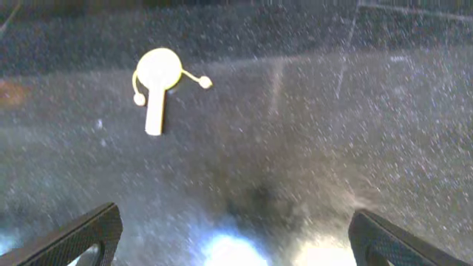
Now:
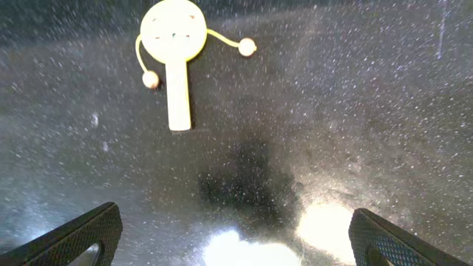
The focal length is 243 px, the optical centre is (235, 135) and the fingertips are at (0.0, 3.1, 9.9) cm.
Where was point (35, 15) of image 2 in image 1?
[73, 54]
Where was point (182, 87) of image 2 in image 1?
[159, 105]
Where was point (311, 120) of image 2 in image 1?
[245, 134]
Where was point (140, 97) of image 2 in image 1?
[132, 110]
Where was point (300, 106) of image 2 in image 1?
[237, 124]
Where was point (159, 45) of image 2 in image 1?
[147, 76]
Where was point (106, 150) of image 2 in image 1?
[103, 145]
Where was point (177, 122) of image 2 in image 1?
[151, 129]
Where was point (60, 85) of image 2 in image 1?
[81, 99]
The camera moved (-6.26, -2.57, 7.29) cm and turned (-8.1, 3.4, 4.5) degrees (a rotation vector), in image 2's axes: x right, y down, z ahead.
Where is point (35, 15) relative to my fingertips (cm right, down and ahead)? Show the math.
Same point in image 1: (73, 54)
Lens distortion: small
Corrected for the turn = (73, 54) rotated by (8.1, -3.4, -4.5) degrees = (33, 24)
Shift in y = 24 - 15 = 9 px, too small to triangulate
Depth by eye ~ 20.0 cm
Right of the camera = (x - centre x) * depth / focal length = (35 - 235) * 20.0 / 243 = -16.5 cm
Down from the camera = (y - centre y) * depth / focal length = (15 - 135) * 20.0 / 243 = -9.9 cm
From the fingertips = (right, down, depth) - fingertips = (-16.5, -9.9, 20.0) - (0.0, 3.1, 9.9) = (-16.5, -13.0, 10.1) cm
Is that point where the fingertips would close? no
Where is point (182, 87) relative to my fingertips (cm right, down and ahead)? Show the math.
Same point in image 1: (159, 105)
Lens distortion: small
Corrected for the turn = (159, 105) rotated by (8.1, -3.4, -4.5) degrees = (137, 75)
Shift in x = 137 - 182 = -45 px
Pixels from centre = 137 - 235 = -98 px
Depth = (focal length * move right - pixels from centre * move ahead) / shift = (243 * (-6.26) - (-98) * 7.29) / (-45) = (-1521.18 - (-714.42)) / (-45) = -806.76 / (-45) = 17.9 cm
Right of the camera = (x - centre x) * depth / focal length = (182 - 235) * 17.9 / 243 = -3.9 cm
Down from the camera = (y - centre y) * depth / focal length = (87 - 135) * 17.9 / 243 = -3.5 cm
From the fingertips = (right, down, depth) - fingertips = (-3.9, -3.5, 17.9) - (0.0, 3.1, 9.9) = (-3.9, -6.6, 8.0) cm
Is that point where the fingertips would close? no
